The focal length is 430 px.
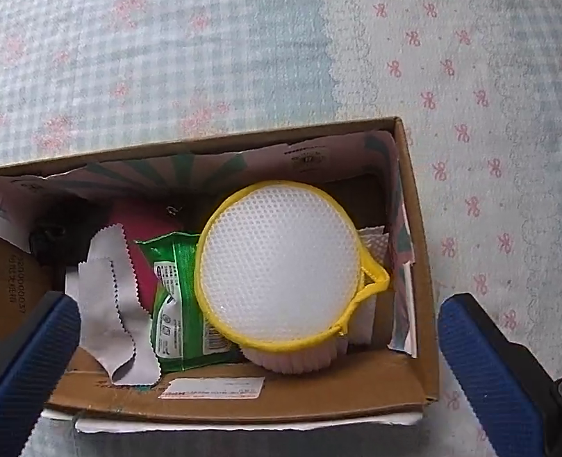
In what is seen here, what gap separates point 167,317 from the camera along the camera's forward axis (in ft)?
0.932

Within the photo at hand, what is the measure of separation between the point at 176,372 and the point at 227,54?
27.9cm

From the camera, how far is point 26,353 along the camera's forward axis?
3.35 inches

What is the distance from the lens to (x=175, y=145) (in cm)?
25.8

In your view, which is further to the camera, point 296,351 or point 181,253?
point 181,253

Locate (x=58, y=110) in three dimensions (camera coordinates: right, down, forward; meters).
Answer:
(-0.233, -0.119, 0.391)

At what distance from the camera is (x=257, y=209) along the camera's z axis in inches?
10.64

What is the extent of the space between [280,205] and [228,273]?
54mm

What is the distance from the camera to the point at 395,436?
0.300 meters

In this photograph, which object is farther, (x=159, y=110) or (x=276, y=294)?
(x=159, y=110)

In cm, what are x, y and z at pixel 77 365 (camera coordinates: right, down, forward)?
(-18.1, 13.0, 34.3)

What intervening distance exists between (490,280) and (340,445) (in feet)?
0.569

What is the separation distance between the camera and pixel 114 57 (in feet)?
1.269

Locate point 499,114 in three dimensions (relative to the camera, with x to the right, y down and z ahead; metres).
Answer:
(0.188, -0.091, 0.319)

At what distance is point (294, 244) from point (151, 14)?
0.297 meters

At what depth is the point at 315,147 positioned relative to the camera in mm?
266

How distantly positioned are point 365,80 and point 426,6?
101mm

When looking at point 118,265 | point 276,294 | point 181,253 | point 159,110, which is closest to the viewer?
point 276,294

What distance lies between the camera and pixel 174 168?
0.938ft

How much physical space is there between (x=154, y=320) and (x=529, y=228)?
299mm

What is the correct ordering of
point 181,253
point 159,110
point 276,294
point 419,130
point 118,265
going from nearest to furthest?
1. point 276,294
2. point 181,253
3. point 118,265
4. point 419,130
5. point 159,110

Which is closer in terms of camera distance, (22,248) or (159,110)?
(22,248)

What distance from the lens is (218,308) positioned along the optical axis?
0.825 feet
